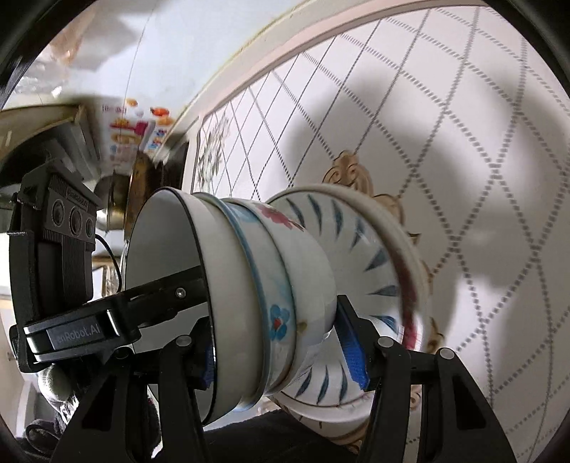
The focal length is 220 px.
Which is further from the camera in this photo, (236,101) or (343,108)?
(236,101)

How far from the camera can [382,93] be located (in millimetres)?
138

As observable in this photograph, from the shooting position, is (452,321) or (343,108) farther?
(343,108)

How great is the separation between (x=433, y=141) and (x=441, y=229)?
6.1 cm

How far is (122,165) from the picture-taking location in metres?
0.932

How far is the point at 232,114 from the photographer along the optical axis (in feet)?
1.117

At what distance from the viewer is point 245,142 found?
0.959ft

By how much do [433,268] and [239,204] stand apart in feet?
0.394

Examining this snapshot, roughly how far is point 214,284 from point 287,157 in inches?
7.63

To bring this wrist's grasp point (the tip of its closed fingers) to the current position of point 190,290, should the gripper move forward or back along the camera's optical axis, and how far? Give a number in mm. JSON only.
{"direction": "back", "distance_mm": 20}

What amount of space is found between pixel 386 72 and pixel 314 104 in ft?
0.280

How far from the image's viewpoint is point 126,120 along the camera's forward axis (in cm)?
47.5

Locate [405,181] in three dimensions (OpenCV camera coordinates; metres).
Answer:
(0.083, -0.041, 0.130)

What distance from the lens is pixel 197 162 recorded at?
1.495ft

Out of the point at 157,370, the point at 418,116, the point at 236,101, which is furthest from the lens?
the point at 236,101

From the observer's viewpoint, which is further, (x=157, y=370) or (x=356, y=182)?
(x=356, y=182)

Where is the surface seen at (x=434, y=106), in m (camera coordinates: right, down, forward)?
(0.108, -0.098, 0.107)

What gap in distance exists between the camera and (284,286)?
78 mm

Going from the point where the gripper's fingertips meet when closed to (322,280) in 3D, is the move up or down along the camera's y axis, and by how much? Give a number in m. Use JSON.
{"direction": "up", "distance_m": 0.019}

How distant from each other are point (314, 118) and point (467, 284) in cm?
19.6

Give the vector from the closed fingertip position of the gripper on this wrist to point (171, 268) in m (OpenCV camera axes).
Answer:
(-0.075, -0.019, 0.002)

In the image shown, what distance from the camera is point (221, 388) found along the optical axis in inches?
2.26

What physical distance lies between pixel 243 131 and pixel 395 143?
24.1 cm

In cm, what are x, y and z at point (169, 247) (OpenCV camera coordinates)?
(-7.1, 0.3, 12.3)

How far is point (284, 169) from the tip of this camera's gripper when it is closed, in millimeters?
149

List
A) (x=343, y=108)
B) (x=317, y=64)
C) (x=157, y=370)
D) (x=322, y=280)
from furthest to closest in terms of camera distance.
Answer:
1. (x=317, y=64)
2. (x=343, y=108)
3. (x=322, y=280)
4. (x=157, y=370)

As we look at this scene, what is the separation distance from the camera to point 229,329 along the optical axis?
0.060m
